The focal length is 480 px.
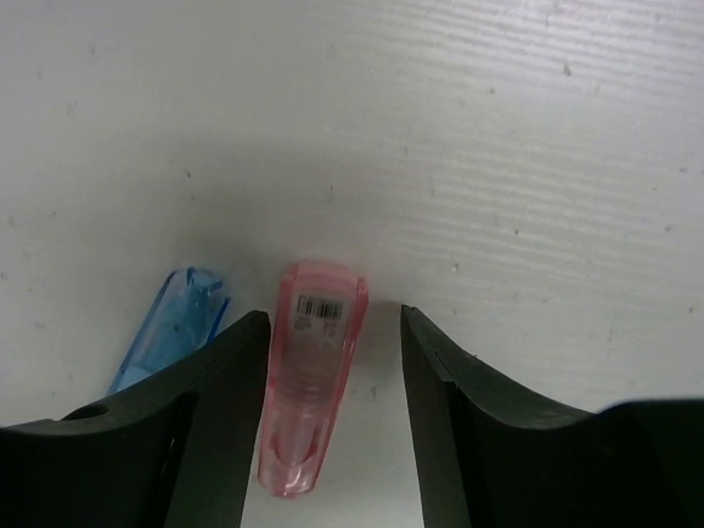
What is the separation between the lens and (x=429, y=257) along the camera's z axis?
0.149 m

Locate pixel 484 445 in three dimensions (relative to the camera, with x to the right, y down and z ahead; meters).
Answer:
(0.017, 0.023, 0.060)

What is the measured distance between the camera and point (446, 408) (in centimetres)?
8.2

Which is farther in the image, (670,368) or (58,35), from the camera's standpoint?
(670,368)

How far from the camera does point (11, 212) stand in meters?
0.151

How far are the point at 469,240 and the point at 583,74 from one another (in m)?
0.055

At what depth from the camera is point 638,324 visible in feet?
0.498

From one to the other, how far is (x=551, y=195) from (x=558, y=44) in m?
0.041

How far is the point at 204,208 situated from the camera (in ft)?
0.484

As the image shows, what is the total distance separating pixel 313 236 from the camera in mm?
148

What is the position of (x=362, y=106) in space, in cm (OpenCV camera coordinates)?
(0.3, -4.5, 13.6)

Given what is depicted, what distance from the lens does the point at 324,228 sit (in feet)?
0.484

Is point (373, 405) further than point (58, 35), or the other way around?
point (373, 405)

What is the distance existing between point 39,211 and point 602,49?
0.570 ft

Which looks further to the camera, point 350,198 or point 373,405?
point 373,405

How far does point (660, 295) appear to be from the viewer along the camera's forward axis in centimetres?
14.9

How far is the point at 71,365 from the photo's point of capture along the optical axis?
0.545ft

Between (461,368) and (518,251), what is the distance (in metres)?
0.064

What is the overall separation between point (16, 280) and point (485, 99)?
6.28 inches

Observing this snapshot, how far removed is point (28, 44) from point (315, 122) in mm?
86

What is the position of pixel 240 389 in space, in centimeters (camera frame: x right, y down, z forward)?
(-2.7, 3.0, 11.4)
